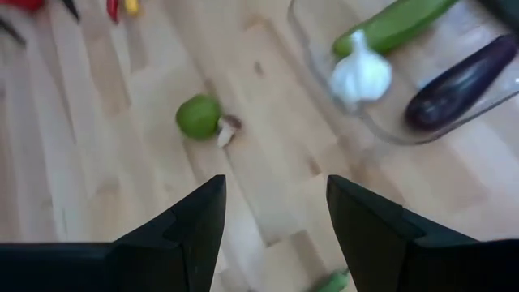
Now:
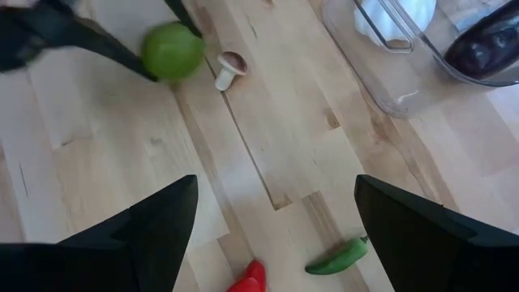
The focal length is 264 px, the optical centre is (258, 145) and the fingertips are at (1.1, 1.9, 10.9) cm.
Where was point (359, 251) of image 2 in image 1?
[340, 284]
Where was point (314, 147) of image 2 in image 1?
[298, 191]
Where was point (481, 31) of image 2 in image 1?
[432, 90]
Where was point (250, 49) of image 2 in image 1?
[246, 111]
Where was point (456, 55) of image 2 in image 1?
[413, 112]
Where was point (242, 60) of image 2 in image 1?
[238, 120]
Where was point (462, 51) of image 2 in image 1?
[416, 108]
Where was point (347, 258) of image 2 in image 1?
[329, 290]
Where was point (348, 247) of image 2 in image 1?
[330, 280]
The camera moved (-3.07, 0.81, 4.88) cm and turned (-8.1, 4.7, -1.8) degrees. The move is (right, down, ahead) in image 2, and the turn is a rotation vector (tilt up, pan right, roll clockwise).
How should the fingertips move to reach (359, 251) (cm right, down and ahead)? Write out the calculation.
Match in image 1: (340, 284)
Lens distortion: small
Without the rotation = (340, 284) rotated by (8.1, -4.7, 1.8) degrees = (309, 239)
Disparity in x = 309 − 359 = -50 px
Pixels from centre = 309 − 258 = 51 px
Depth = (focal length × move right − pixels from centre × move ahead) ÷ disparity = (264 × (-3.07) − 51 × 4.88) ÷ (-50) = (-810.48 − 248.88) ÷ (-50) = -1059.36 ÷ (-50) = 21.2 cm
Right of the camera = (x − centre x) × depth ÷ focal length = (359 − 258) × 21.2 ÷ 264 = 8.1 cm
Down from the camera = (y − centre y) × depth ÷ focal length = (251 − 145) × 21.2 ÷ 264 = 8.5 cm
From the fingertips = (right, down, depth) − fingertips = (8.1, 8.5, 21.2) − (1.1, 1.9, 10.9) = (7.0, 6.6, 10.3) cm
Would closing now pinch that exact spot? no
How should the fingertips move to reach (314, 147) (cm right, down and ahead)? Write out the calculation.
Match in image 1: (298, 191)
Lens distortion: small
Without the rotation = (298, 191) rotated by (8.1, -4.7, 1.8) degrees = (275, 154)
Disparity in x = 275 − 314 = -39 px
Pixels from centre = 275 − 258 = 17 px
Depth = (focal length × move right − pixels from centre × move ahead) ÷ disparity = (264 × (-3.07) − 17 × 4.88) ÷ (-39) = (-810.48 − 82.96) ÷ (-39) = -893.44 ÷ (-39) = 22.9 cm
Right of the camera = (x − centre x) × depth ÷ focal length = (314 − 258) × 22.9 ÷ 264 = 4.9 cm
Down from the camera = (y − centre y) × depth ÷ focal length = (147 − 145) × 22.9 ÷ 264 = 0.2 cm
From the fingertips = (right, down, depth) − fingertips = (4.9, 0.2, 22.9) − (1.1, 1.9, 10.9) = (3.8, -1.7, 12.0) cm
Would closing now pinch that exact spot? no
